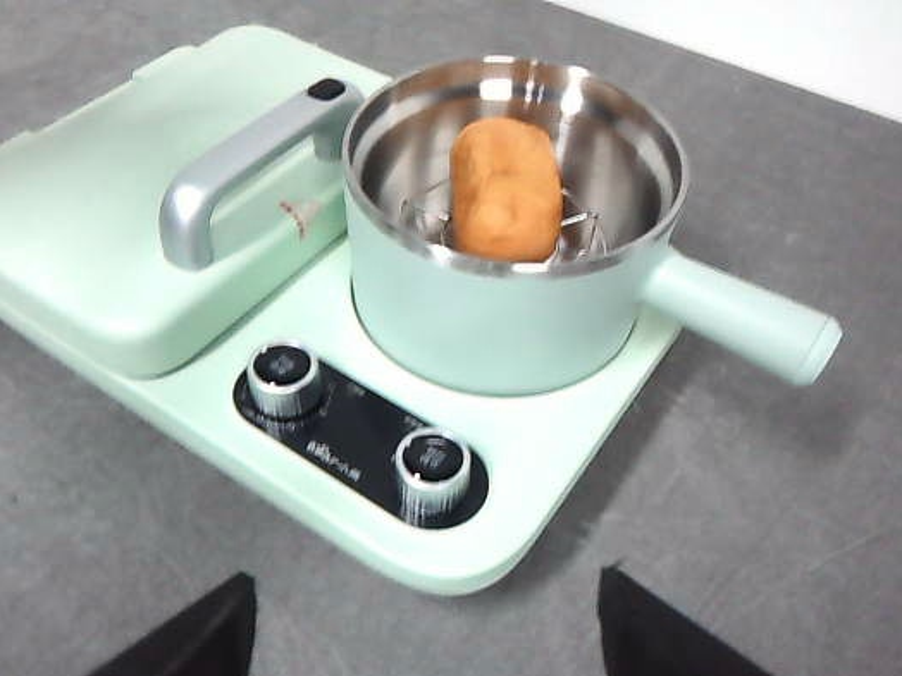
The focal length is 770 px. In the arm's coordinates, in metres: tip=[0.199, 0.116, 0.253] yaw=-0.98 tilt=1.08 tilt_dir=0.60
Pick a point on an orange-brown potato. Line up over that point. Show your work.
Orange-brown potato: pixel (505, 188)
Where the gripper would land: below the picture
Error right in the picture ≈ 0.033 m
Error up in the picture ≈ 0.244 m
Picture right, in the arm's axes = (cos(yaw), sin(yaw)) = (cos(-0.98), sin(-0.98)) = (0.557, -0.830)
Picture up, in the arm's axes = (-sin(yaw), cos(yaw)) = (0.830, 0.557)
Move = error right × picture right + error up × picture up = 0.033 × (0.557, -0.830) + 0.244 × (0.830, 0.557) = (0.221, 0.109) m
New position = tip + move = (0.199, 0.116) + (0.221, 0.109) = (0.420, 0.225) m
Length of the move = √(0.221² + 0.109²) = 0.246 m
Lined up already (within 0.02 m)? 0.246 ≥ 0.02, so no
